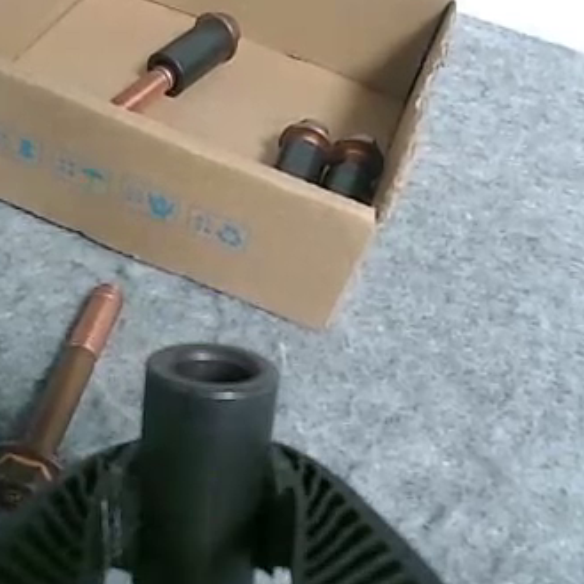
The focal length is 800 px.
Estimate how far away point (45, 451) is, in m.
0.196
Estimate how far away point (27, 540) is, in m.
0.098
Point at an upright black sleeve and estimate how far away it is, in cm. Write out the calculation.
Location: (203, 453)
Opposite edges: (127, 471), (263, 489)
Apparent span = √((263 − 127)² + (489 − 471)²) = 137 px
Actual span ≈ 2.0 cm
Distance = focal length × actual span ÷ apparent span = 800 × 2.0 ÷ 137 = 11.7 cm
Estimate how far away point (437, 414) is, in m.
0.244
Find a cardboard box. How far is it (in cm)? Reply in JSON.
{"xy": [135, 185], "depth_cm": 23.6}
